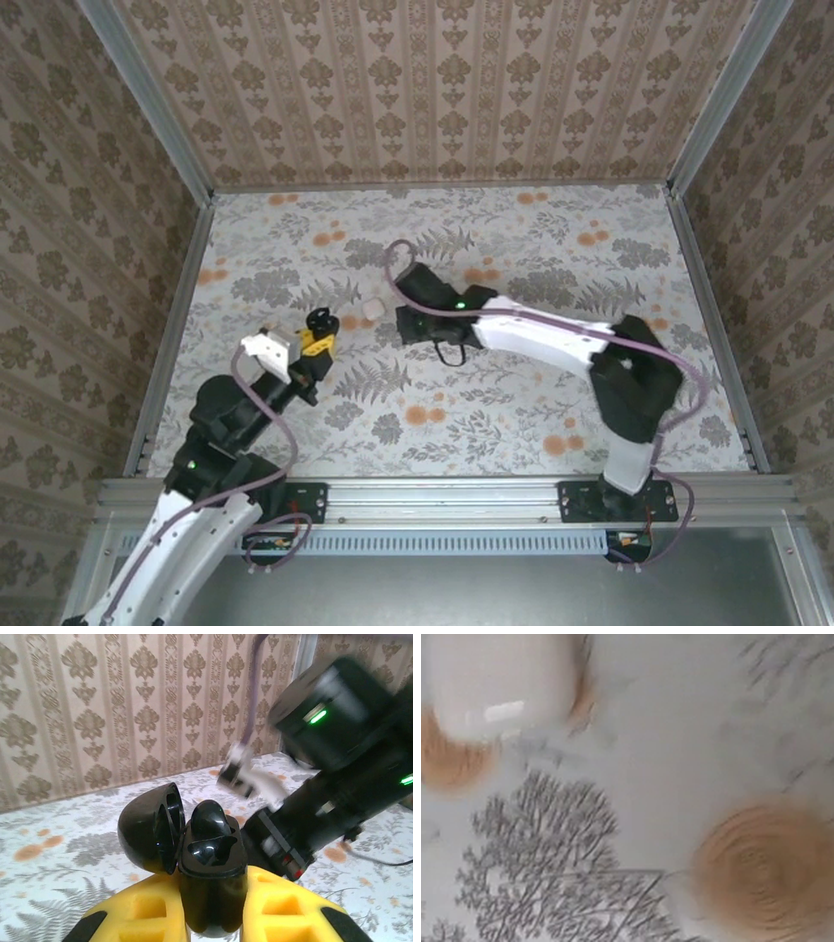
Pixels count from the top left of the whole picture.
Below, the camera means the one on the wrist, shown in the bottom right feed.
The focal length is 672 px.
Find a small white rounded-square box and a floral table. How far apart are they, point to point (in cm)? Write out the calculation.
Small white rounded-square box: pixel (504, 662), depth ≈ 19.2 cm
Floral table: pixel (787, 662), depth ≈ 19.0 cm
Gap across the image ≈ 8.1 cm
Depth gap = 19.2 - 19.0 = 0.2 cm
Total distance = √(gap across the image² + depth gap²) = √(8.1² + 0.2²) = 8.1 cm
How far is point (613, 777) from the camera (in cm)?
20.0
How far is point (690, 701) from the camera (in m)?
0.196
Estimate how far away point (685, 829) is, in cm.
19.3
